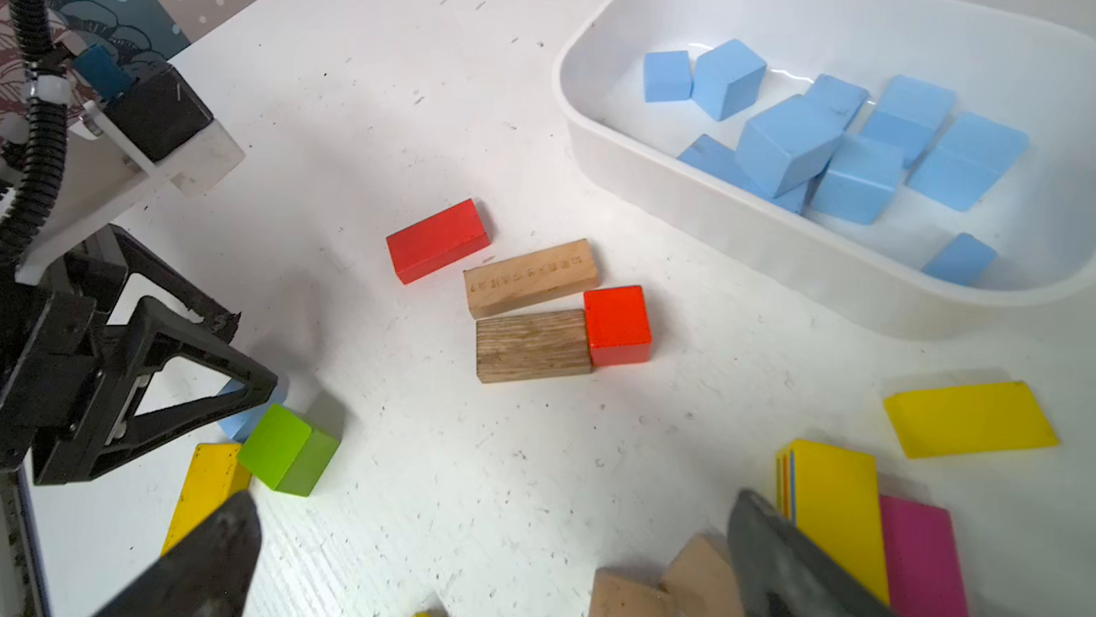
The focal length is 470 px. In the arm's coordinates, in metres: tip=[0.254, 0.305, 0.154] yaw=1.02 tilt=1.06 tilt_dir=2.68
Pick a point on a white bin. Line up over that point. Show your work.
White bin: at (1028, 73)
Going straight down, the gripper lands at: (548, 554)
Gap right in the picture ~ 0.255 m
Gap up in the picture ~ 0.187 m
Picture right, in the arm's axes = (cos(yaw), sin(yaw)) = (cos(1.02), sin(1.02)) = (0.523, 0.852)
Picture up, in the arm's axes = (-sin(yaw), cos(yaw)) = (-0.852, 0.523)
Move = gap right * picture right + gap up * picture up = 0.255 * (0.523, 0.852) + 0.187 * (-0.852, 0.523) = (-0.026, 0.315) m
Target = tip + move = (0.254, 0.305) + (-0.026, 0.315) = (0.228, 0.620) m
Distance to move = sqrt((-0.026)**2 + 0.315**2) = 0.316 m
Already lined up (within 0.02 m)? 0.316 >= 0.02, so no
